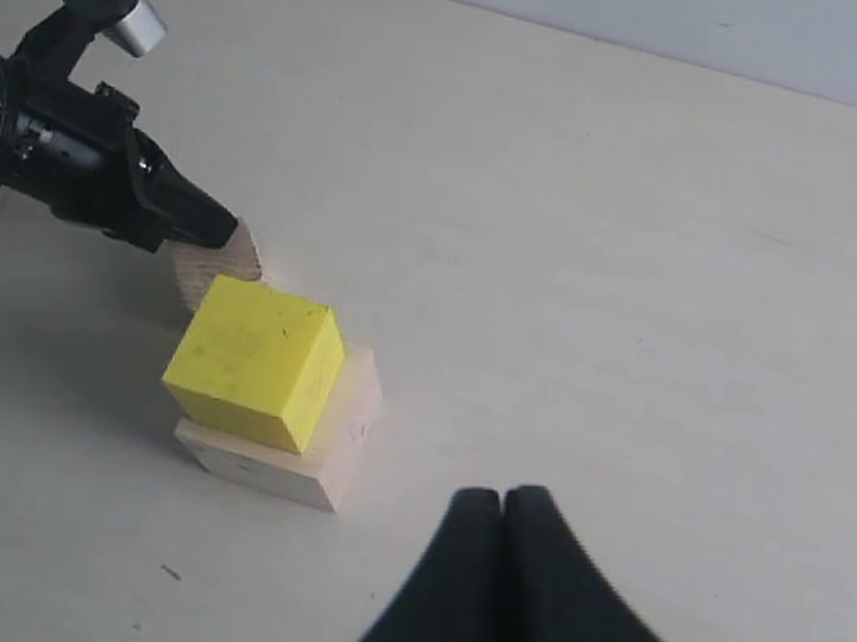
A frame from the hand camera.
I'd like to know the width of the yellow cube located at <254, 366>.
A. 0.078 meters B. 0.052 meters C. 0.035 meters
A
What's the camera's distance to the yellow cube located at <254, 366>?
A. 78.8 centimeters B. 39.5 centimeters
B
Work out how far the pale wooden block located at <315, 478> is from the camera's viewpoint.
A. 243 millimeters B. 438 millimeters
B
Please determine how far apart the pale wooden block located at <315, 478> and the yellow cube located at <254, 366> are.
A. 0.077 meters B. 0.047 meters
A
